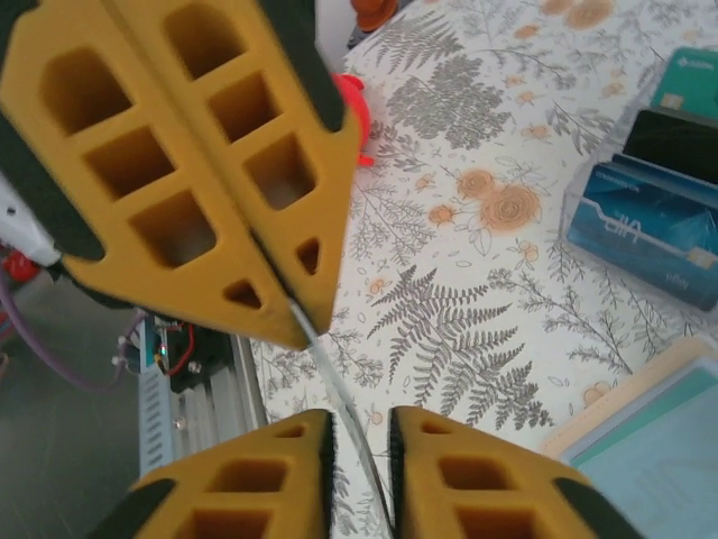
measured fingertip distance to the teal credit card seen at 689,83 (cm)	28.8
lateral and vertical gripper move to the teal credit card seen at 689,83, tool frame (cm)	19.1 right, 5.6 up
